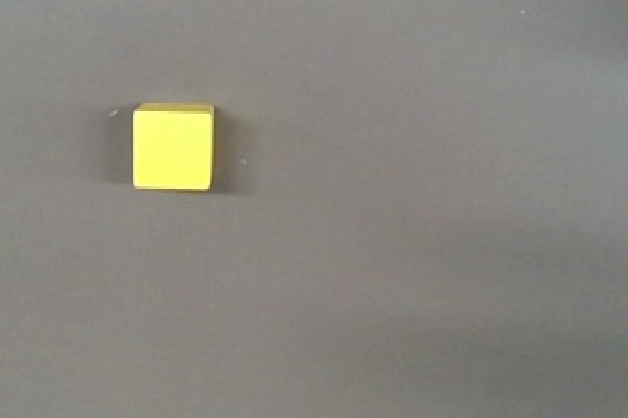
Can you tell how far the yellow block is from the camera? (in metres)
0.524 m
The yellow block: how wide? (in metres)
0.050 m
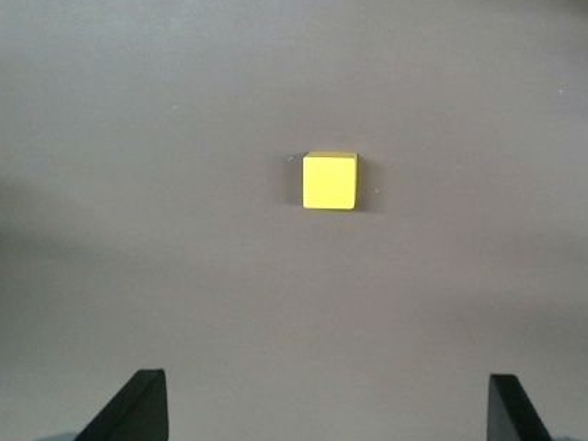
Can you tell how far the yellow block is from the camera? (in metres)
0.524 m
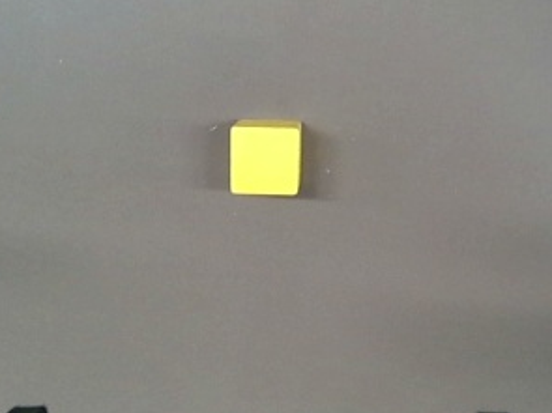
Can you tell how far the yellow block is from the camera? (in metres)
0.524 m
